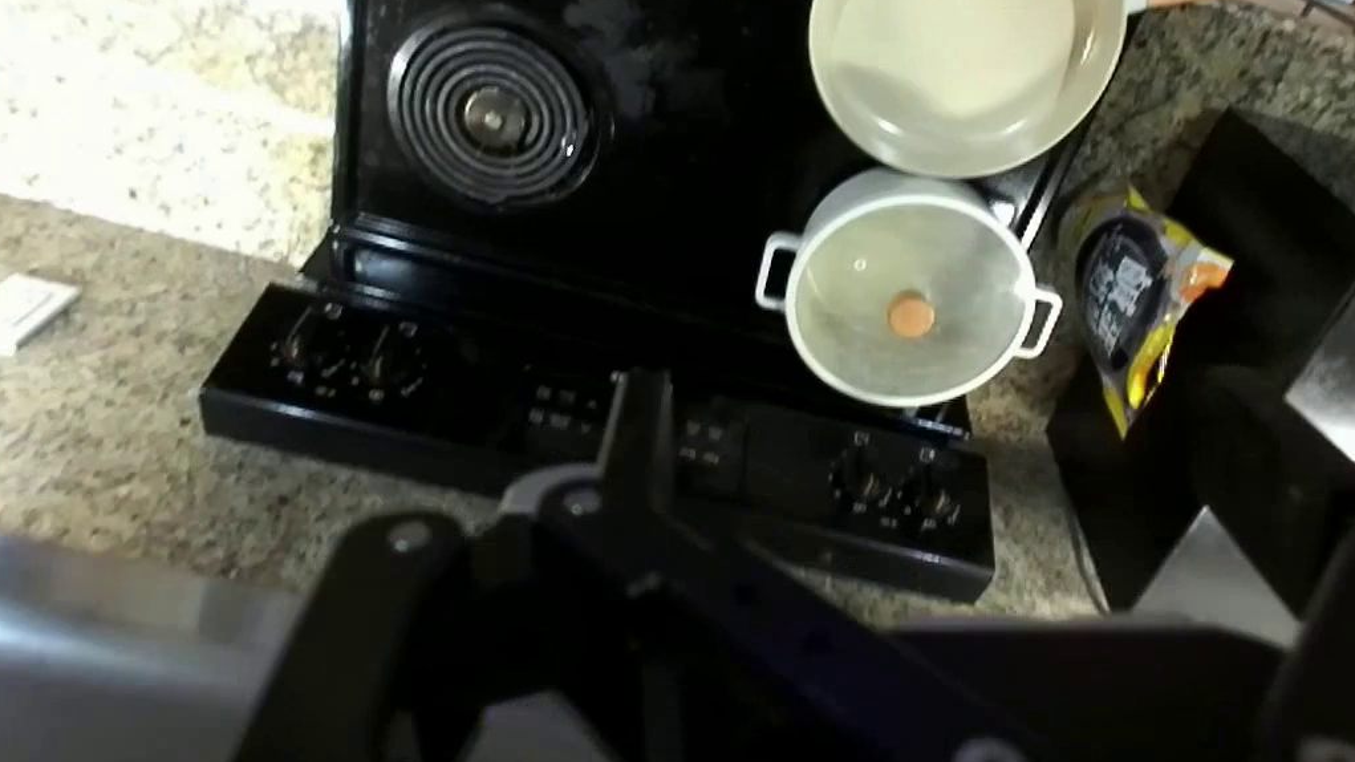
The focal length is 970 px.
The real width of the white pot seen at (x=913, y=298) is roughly 8.7 inches.
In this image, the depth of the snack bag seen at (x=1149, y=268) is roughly 34.3 inches.
